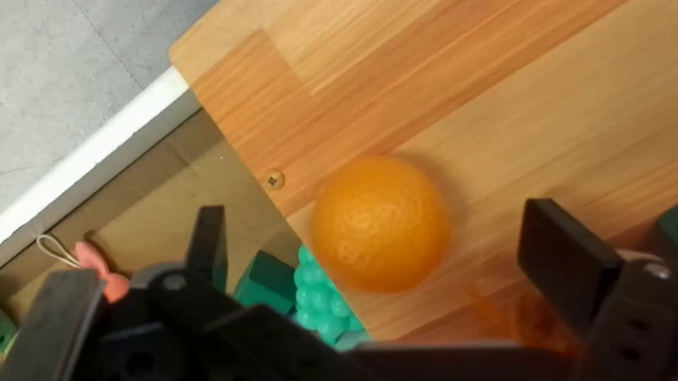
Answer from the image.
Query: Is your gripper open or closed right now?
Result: It's open
Query: How far away does the plastic orange near column 380, row 224 sit from the point where this was shot? I need it in cm.
Result: ~15.5cm
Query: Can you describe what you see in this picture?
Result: A round, dimpled fruit-like object sits near the edge of a wooden surface between the black gripper fingers, with a box of assorted colourful items below.
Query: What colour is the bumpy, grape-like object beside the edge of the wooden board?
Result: Teal green
Query: What is the depth value of the spot at column 607, row 115? I need it in cm.
Result: ~16.3cm
